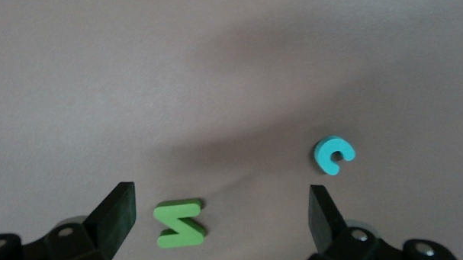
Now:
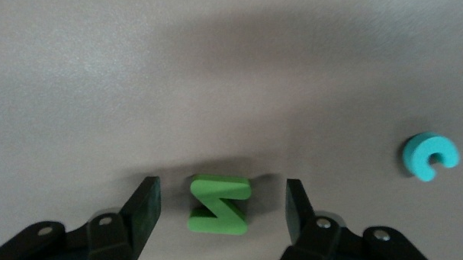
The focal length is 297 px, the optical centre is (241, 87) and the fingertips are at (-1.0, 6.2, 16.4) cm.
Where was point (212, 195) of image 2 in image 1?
[171, 217]
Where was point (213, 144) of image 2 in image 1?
[171, 170]
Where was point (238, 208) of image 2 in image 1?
[196, 223]
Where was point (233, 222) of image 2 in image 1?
[192, 235]
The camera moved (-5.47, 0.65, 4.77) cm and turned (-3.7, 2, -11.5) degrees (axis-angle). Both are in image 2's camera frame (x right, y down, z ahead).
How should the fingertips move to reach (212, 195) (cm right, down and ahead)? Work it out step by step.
In image 1: (171, 217)
Lens distortion: small
Without the rotation = (171, 217) rotated by (3.7, -2, 11.5) degrees = (139, 179)
Shift in x = 139 − 212 = -73 px
Pixels from centre = 139 − 241 = -102 px
Depth = (focal length × move right − pixels from centre × move ahead) ÷ shift = (297 × (-5.47) − (-102) × 4.77) ÷ (-73) = (-1624.59 − (-486.54)) ÷ (-73) = -1138.05 ÷ (-73) = 15.6 cm
Right of the camera = (x − centre x) × depth ÷ focal length = (212 − 241) × 15.6 ÷ 297 = -1.5 cm
Down from the camera = (y − centre y) × depth ÷ focal length = (195 − 87) × 15.6 ÷ 297 = 5.7 cm
From the fingertips = (right, down, depth) − fingertips = (-1.5, 5.7, 15.6) − (-1.0, 6.2, 16.4) = (-0.5, -0.5, -0.8) cm
Between the fingers? yes
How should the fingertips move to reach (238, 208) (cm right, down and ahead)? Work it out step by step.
In image 1: (196, 223)
Lens distortion: small
Without the rotation = (196, 223) rotated by (3.7, -2, 11.5) degrees = (163, 189)
Shift in x = 163 − 238 = -75 px
Pixels from centre = 163 − 241 = -78 px
Depth = (focal length × move right − pixels from centre × move ahead) ÷ shift = (297 × (-5.47) − (-78) × 4.77) ÷ (-75) = (-1624.59 − (-372.06)) ÷ (-75) = -1252.53 ÷ (-75) = 16.7 cm
Right of the camera = (x − centre x) × depth ÷ focal length = (238 − 241) × 16.7 ÷ 297 = -0.2 cm
Down from the camera = (y − centre y) × depth ÷ focal length = (208 − 87) × 16.7 ÷ 297 = 6.8 cm
From the fingertips = (right, down, depth) − fingertips = (-0.2, 6.8, 16.7) − (-1.0, 6.2, 16.4) = (0.8, 0.6, 0.3) cm
Between the fingers? yes
